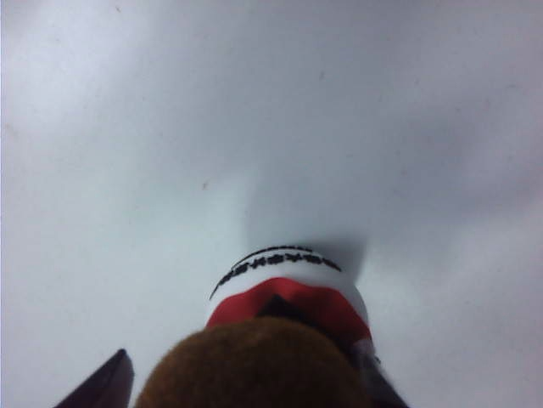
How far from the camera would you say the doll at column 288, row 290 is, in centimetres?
11.7 cm

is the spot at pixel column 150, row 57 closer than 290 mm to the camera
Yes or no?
yes

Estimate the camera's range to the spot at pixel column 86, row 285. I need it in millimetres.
181 mm

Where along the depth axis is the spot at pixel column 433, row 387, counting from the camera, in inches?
6.6 in

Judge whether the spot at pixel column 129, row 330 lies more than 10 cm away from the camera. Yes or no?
yes

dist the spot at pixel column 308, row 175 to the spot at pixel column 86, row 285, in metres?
0.117 m

